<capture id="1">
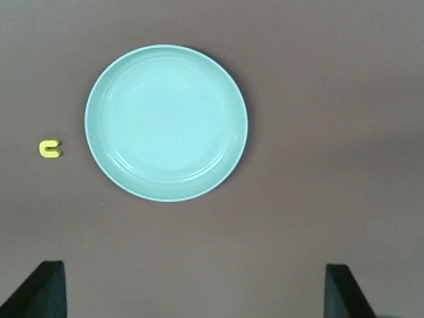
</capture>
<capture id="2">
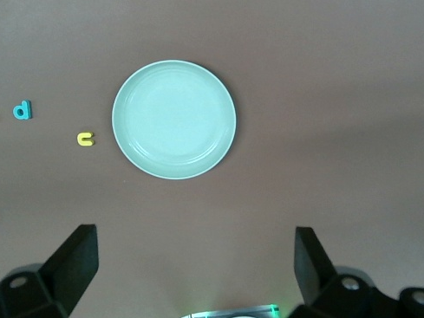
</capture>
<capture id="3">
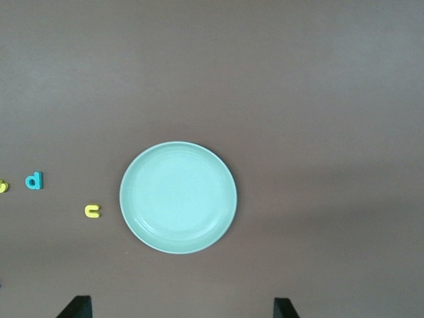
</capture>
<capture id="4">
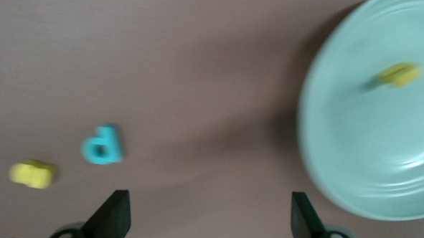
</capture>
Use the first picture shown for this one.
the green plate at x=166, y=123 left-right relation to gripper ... Left
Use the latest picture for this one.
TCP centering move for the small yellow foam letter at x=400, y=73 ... 14.1 centimetres right, 7.2 centimetres up
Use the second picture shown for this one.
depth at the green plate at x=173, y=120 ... 56.0 centimetres
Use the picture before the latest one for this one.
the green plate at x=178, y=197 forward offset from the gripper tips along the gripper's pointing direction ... 38.6 centimetres
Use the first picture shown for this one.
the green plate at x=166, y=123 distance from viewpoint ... 56.0 centimetres
